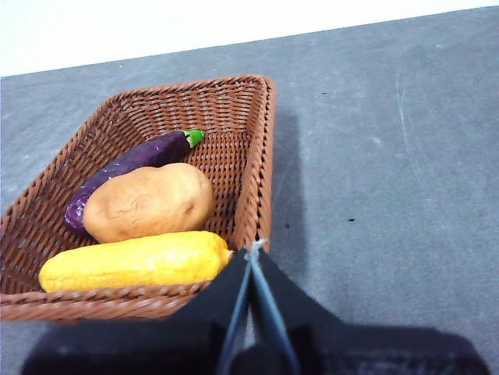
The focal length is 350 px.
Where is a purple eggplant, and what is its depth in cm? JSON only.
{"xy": [133, 162], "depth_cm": 30.7}
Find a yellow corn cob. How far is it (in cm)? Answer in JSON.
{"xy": [133, 262], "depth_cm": 22.0}
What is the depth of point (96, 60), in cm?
73.8
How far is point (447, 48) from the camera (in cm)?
51.8
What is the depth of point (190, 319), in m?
0.078
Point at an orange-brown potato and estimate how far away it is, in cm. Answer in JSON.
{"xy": [149, 201], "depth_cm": 24.0}
